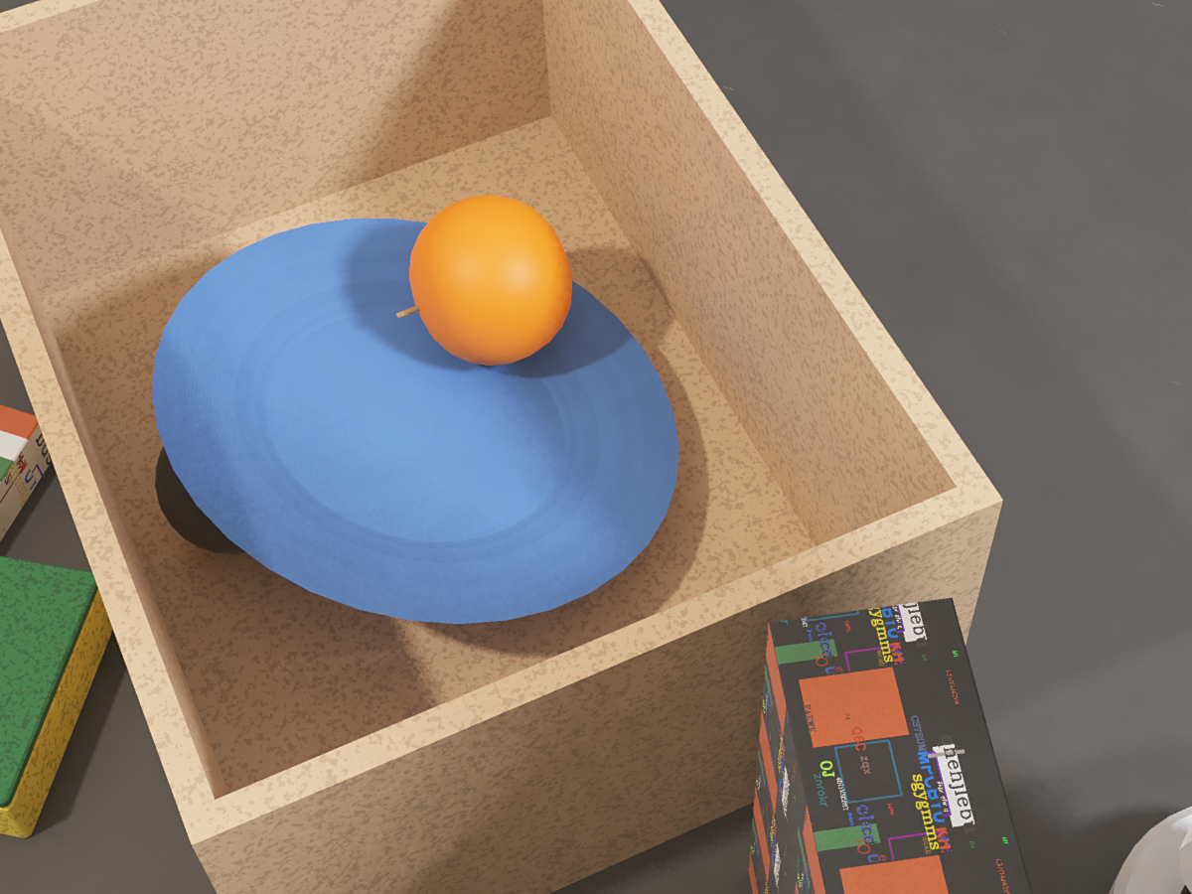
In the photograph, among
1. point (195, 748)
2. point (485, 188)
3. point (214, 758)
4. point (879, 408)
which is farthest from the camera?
point (485, 188)

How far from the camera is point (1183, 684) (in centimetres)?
83.4

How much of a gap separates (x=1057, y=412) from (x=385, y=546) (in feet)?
1.064

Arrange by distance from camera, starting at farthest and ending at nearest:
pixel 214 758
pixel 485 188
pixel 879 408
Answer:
pixel 485 188, pixel 214 758, pixel 879 408

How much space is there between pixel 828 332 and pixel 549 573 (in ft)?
0.522

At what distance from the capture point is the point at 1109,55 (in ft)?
3.419

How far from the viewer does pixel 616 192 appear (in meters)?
0.965

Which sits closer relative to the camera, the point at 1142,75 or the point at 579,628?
the point at 579,628

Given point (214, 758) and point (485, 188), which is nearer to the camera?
point (214, 758)

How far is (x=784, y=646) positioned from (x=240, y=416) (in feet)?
1.032

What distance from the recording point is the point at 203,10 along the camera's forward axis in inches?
34.44

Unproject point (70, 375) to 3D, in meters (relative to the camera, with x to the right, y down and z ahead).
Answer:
(-0.253, -0.034, 0.942)

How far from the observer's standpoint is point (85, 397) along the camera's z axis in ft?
3.067

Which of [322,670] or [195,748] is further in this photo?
[322,670]

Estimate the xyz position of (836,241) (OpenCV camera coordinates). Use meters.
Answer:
(0.120, -0.102, 0.977)

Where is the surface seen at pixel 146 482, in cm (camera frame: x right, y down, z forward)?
(-20.8, 1.6, 90.7)

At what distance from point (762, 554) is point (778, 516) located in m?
0.022

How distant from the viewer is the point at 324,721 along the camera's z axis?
2.740ft

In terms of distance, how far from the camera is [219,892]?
66.2cm

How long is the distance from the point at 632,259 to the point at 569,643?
0.709ft

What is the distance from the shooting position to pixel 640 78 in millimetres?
860

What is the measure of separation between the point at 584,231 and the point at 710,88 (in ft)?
0.620

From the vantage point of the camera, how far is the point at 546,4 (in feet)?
3.135
